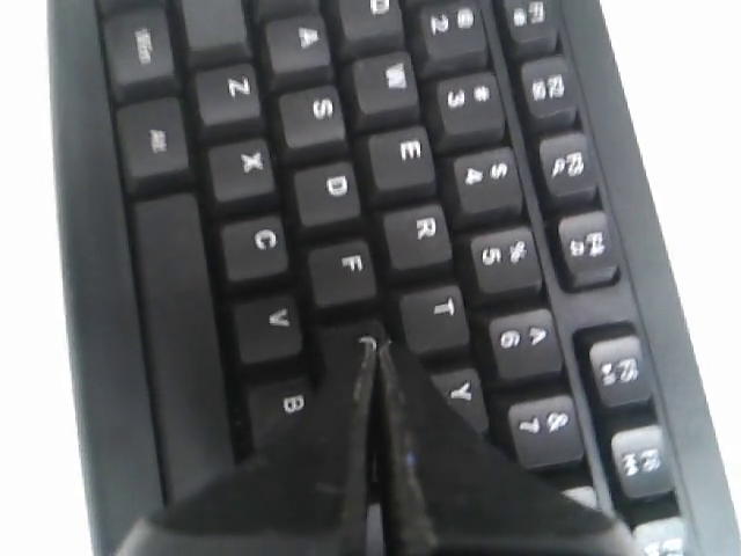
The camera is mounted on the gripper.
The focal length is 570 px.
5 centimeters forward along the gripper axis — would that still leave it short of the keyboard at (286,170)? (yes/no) No.
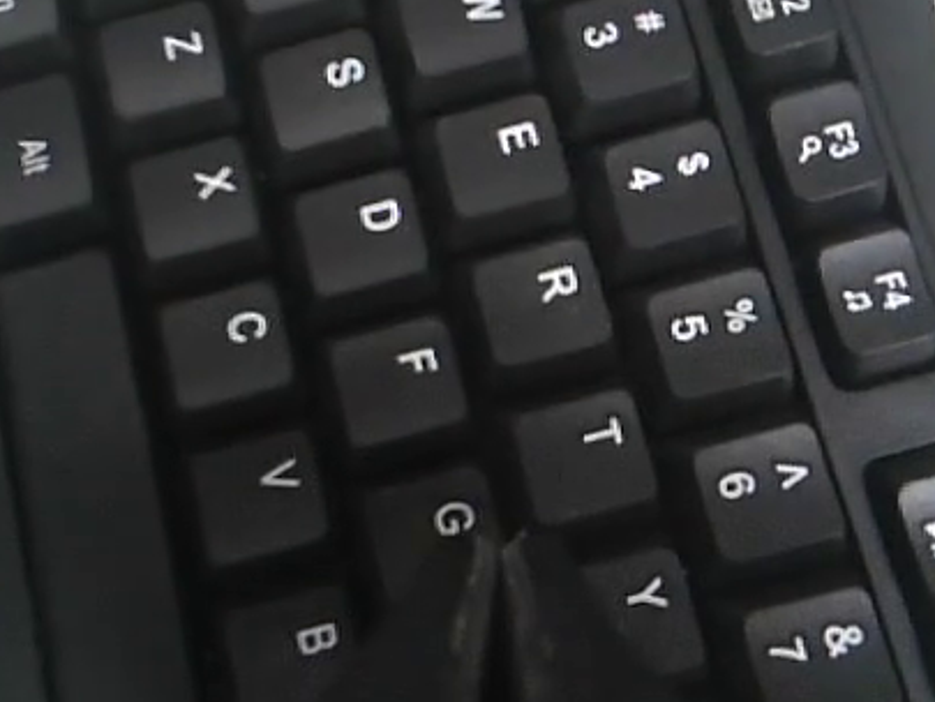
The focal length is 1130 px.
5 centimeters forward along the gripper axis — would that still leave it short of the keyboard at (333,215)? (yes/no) No.
